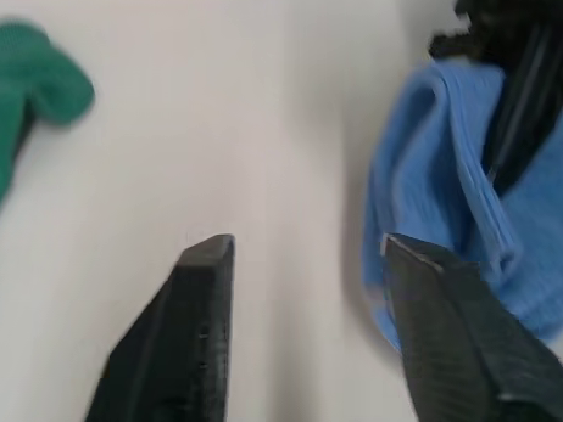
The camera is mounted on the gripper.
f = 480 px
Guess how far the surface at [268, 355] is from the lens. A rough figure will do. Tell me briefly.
It's roughly 17cm from the lens.
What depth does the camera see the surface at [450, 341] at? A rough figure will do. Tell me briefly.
Roughly 7cm.
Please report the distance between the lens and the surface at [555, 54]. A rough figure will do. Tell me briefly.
Estimated at 17cm.
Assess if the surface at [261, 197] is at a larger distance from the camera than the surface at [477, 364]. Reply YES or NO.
YES
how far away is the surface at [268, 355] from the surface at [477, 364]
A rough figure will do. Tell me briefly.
Estimated: 11cm.
